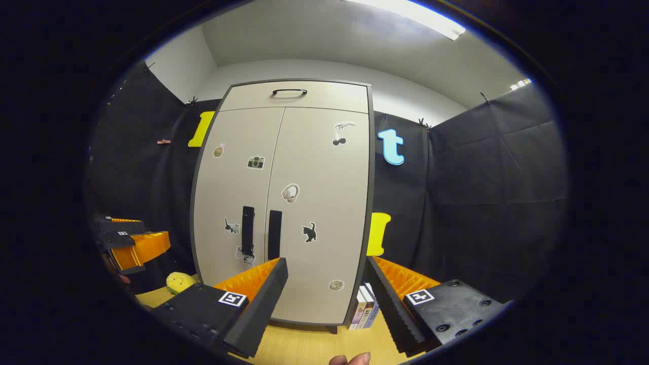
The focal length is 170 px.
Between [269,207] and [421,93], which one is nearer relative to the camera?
[269,207]

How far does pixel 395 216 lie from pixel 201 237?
870mm

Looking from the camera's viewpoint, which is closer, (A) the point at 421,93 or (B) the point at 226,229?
(B) the point at 226,229

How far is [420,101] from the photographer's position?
4.031 feet

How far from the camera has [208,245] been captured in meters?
0.374

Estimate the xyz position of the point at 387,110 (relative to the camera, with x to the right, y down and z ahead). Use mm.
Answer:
(453, -631, 1013)

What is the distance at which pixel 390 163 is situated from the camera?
2.705 ft

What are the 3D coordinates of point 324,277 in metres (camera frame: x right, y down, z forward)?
(-0.002, 0.256, 0.345)

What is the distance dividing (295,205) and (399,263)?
0.777 meters

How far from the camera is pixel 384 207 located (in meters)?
0.797

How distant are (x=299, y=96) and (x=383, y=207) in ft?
2.260

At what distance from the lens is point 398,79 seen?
4.154 ft

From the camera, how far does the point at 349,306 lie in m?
0.320

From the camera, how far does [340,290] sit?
33.8 cm

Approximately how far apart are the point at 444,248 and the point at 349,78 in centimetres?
158.6

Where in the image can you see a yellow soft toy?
(178, 282)

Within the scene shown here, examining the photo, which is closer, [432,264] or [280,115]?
[280,115]

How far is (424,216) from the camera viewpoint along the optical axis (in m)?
0.797
